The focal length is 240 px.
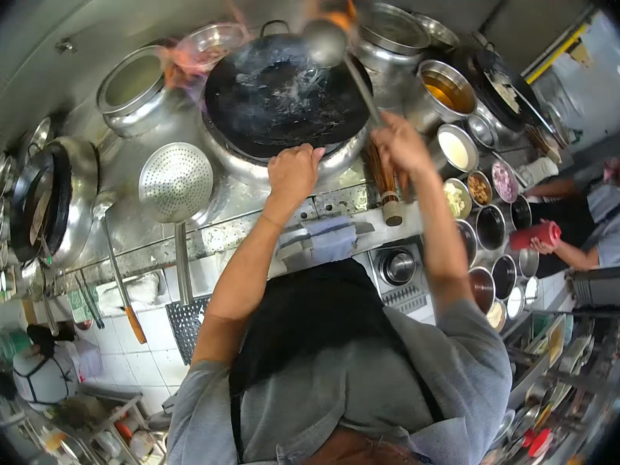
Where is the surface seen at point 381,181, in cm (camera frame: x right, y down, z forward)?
(19.7, -14.0, 62.6)

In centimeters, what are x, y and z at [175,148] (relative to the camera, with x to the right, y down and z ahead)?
(-38.1, -23.5, 56.8)

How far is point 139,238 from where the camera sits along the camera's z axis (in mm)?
607

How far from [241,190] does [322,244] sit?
28.0 centimetres

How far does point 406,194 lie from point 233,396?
0.386m

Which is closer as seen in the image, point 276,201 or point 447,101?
point 276,201

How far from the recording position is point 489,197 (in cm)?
60.1

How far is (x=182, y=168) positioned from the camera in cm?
60.2

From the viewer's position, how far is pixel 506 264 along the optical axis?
60.6 cm

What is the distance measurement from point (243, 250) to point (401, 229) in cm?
42.7

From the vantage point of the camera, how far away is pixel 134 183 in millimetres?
628

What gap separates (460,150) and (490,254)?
367 millimetres

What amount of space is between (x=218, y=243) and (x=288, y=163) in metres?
0.352

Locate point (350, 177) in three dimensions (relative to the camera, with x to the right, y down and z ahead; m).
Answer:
(0.124, -0.165, 0.702)

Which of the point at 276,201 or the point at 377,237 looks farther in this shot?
the point at 377,237

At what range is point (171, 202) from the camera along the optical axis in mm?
602

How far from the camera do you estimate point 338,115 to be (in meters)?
0.577

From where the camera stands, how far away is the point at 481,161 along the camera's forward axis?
76.5cm

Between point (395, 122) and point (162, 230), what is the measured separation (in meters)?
0.671

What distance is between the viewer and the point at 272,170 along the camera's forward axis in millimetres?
419
